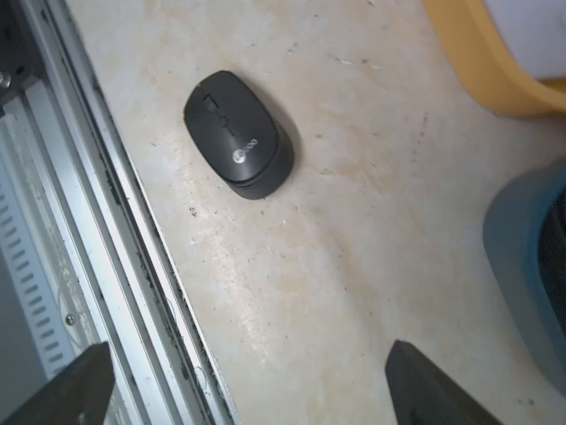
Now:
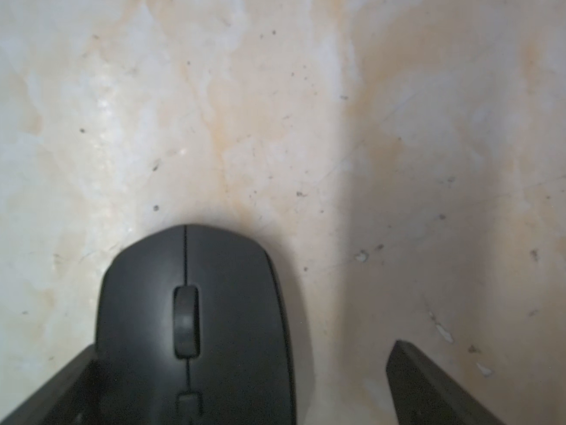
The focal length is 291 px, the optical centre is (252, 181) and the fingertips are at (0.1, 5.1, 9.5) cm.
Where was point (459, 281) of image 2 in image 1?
[340, 36]
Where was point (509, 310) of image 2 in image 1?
[372, 32]
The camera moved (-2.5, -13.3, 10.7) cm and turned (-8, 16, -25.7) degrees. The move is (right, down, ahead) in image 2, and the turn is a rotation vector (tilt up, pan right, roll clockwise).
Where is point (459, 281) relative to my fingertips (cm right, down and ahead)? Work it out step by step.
Same point in image 1: (340, 36)
Lens distortion: small, but non-square pixels can throw off triangulation
Depth by eye ≈ 10.2 cm
Right of the camera ≈ 7.3 cm
Down from the camera ≈ 3.3 cm
From the fingertips = (right, down, depth) - fingertips = (7.3, 3.3, 10.2) - (0.1, 5.1, 9.5) = (7.2, -1.8, 0.7) cm
Between the fingers? no
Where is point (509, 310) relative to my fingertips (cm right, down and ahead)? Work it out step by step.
Same point in image 1: (372, 32)
Lens distortion: small, but non-square pixels can throw off triangulation
Depth by eye ≈ 10.4 cm
Right of the camera ≈ 9.2 cm
Down from the camera ≈ 4.3 cm
From the fingertips = (right, down, depth) - fingertips = (9.2, 4.3, 10.4) - (0.1, 5.1, 9.5) = (9.1, -0.8, 0.9) cm
Between the fingers? no
